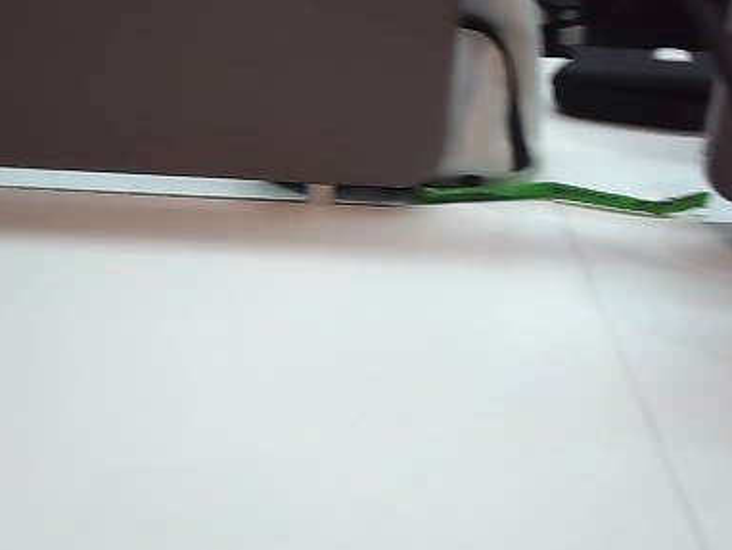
(1) Looking at this photo, what's the depth of point (183, 508) in m? Use a full sentence.
Solution: Point (183, 508) sits 0.38 meters from the camera.
(2) Let me know the depth of point (263, 271). Report lengths in m. Use a full sentence.
Solution: The scene depth at point (263, 271) is 0.61 meters.
(3) Range to point (186, 253) in m? Use a full sentence.
Solution: In camera coordinates, point (186, 253) has a depth of 0.63 meters.
(4) point (276, 405) vs point (386, 286), which is further away
Use a full sentence.
Solution: Comparing point (386, 286) and point (276, 405), the more distant object is point (386, 286).
